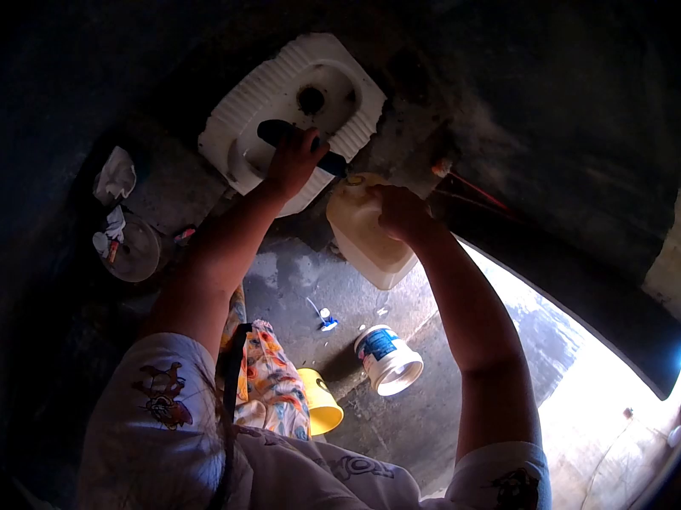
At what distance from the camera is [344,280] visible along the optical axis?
48.25 inches

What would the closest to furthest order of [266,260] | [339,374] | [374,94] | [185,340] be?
[185,340] < [374,94] < [266,260] < [339,374]

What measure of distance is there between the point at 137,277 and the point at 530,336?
1.870m

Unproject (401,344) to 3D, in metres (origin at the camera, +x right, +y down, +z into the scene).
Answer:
(0.336, 0.499, 1.361)

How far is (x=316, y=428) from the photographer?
1.304m

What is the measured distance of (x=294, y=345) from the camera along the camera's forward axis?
129.4 cm

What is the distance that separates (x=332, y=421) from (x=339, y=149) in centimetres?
142.6

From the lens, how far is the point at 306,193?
0.825 metres

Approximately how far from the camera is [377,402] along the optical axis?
155.2 cm

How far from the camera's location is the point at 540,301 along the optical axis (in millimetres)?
1230

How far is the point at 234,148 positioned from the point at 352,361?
137.4 centimetres

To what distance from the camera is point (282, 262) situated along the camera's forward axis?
1070 mm

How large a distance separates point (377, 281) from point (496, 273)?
139.6cm

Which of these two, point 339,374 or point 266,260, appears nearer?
point 266,260

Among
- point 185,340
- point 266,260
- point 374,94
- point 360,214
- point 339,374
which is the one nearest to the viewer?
point 185,340

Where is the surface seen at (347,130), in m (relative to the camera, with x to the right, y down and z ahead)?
(0.025, -0.400, 0.773)

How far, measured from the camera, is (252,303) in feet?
3.576

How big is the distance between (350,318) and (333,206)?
40.37 inches

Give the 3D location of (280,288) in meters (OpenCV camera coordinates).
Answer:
(-0.261, 0.149, 1.114)

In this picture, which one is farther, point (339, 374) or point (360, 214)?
point (339, 374)

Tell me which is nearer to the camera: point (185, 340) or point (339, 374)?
point (185, 340)

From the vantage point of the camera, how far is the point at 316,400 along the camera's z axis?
1.215 m

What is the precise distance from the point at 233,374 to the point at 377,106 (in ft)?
2.765
